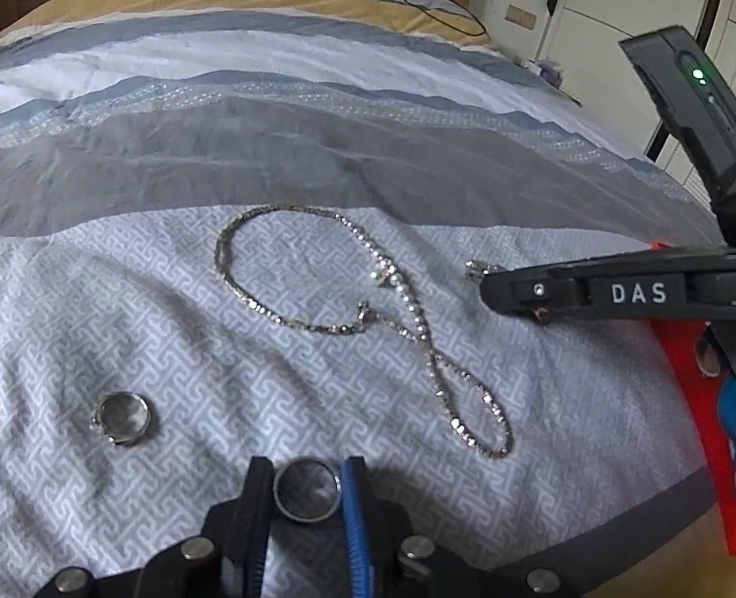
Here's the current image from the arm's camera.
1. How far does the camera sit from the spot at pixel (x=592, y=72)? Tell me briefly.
56.3 in, roughly.
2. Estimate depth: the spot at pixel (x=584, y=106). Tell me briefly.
Around 59.9 in.
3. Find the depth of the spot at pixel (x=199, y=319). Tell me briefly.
About 5.8 in.
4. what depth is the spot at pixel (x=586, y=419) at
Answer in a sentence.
I'd estimate 6.6 in.
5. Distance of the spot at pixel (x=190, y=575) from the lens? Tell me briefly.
2.2 in.
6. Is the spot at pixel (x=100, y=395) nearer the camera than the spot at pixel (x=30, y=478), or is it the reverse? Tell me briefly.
Looks like the spot at pixel (x=30, y=478).
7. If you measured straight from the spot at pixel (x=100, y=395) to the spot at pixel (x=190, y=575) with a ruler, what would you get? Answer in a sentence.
It comes to 3.3 in.
